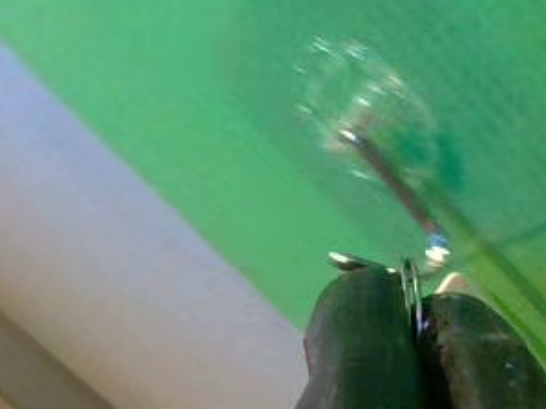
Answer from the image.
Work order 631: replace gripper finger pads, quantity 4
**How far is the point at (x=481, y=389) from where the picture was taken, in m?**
Around 0.072 meters

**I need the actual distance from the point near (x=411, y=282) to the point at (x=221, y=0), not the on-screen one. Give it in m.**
Around 0.051 meters

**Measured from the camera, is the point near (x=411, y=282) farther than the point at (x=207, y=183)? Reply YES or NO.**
NO

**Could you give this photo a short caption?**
A blurry close-up of two dark gripper fingertips with shiny items above a green surface.

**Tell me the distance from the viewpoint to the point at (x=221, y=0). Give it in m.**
Around 0.117 meters

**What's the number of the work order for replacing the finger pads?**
631

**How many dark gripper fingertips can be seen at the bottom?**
Two

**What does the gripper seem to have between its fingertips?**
A thin, shiny metal loop

